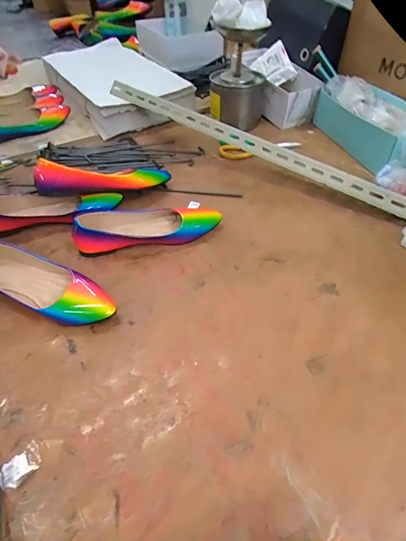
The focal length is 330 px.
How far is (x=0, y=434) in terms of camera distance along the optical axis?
374 millimetres

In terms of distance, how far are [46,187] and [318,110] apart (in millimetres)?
692

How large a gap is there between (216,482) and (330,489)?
0.11 meters

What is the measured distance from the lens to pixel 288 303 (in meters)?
0.48

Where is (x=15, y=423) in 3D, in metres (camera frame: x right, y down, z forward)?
(-0.216, 0.177, 0.380)

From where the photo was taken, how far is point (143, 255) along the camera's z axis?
0.56 m

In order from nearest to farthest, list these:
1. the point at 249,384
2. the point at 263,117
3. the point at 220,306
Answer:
the point at 249,384 → the point at 220,306 → the point at 263,117

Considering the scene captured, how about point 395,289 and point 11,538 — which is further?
point 395,289

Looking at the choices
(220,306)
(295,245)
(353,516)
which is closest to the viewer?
(353,516)

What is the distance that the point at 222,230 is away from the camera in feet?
1.96

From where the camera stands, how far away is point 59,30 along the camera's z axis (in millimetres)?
1615

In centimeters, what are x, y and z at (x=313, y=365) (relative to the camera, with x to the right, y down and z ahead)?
(14.0, 12.1, 41.3)

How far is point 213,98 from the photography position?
0.82 meters

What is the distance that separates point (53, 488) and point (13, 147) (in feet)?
2.69

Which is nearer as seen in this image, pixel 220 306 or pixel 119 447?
pixel 119 447

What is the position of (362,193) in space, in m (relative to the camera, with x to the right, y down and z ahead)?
(0.292, -0.142, 0.595)

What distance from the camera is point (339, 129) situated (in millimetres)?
878

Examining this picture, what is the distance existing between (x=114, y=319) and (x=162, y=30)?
3.810 feet

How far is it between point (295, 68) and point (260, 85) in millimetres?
148

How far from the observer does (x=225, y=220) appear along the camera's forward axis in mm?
612

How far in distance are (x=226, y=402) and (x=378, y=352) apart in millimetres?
208

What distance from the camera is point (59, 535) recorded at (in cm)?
31.0
